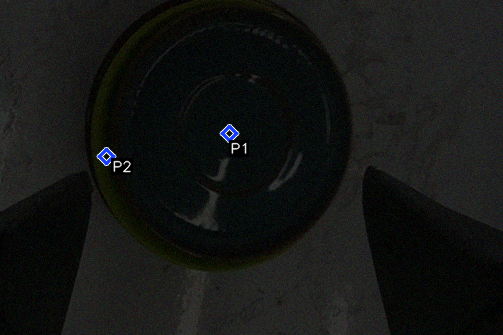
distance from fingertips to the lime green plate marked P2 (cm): 10.6
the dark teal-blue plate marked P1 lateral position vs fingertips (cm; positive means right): +0.2
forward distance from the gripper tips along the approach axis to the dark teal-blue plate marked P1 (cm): 8.5
